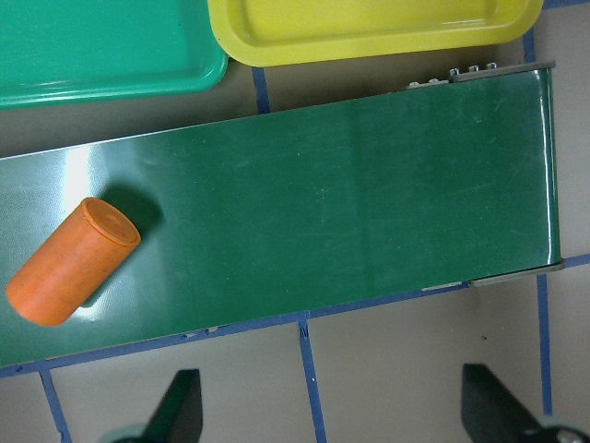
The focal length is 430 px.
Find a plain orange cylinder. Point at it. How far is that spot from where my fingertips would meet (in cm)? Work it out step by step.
Where the fingertips would meet: at (328, 376), depth ≈ 16.0 cm
Plain orange cylinder: at (97, 237), depth ≈ 27.9 cm
Forward = object depth - fingertip depth = 27.9 - 16.0 = 11.9 cm
Right of the fingertips ≈ -14.2 cm
Down from the fingertips ≈ -4.7 cm
Straight-line distance = sqrt(forward^2 + right^2 + down^2) = sqrt(11.9^2 + (-14.2)^2 + (-4.7)^2) = 19.1 cm
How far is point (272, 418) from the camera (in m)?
0.421
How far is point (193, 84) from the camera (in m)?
0.334
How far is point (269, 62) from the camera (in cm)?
33.1
